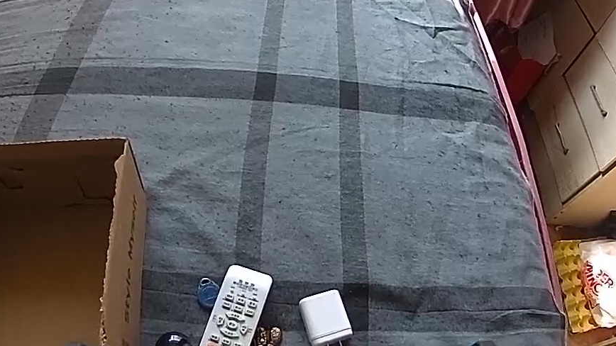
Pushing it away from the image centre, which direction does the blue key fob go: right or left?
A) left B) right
A

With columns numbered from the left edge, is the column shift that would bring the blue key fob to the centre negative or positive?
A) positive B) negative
A

